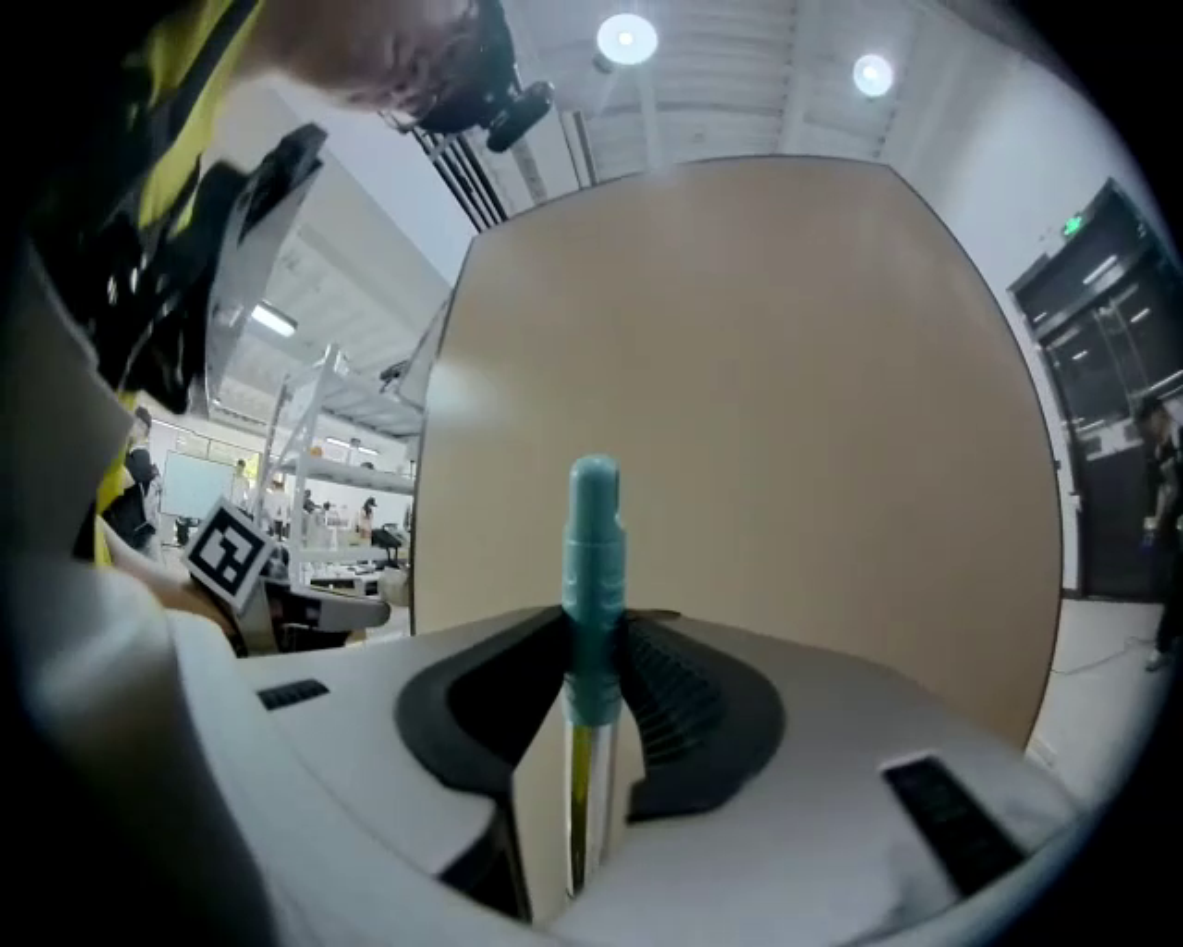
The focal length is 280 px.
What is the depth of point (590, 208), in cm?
38.2
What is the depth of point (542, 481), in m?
0.31
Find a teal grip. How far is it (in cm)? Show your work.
Position in the image: (594, 537)
Edge pixels: (562, 590), (623, 590)
Apparent span = 623 - 562 = 61 px
Actual span ≈ 2.2 cm
Distance = focal length · actual span / apparent span = 280 · 2.2 / 61 = 10.1 cm
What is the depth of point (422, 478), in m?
0.39
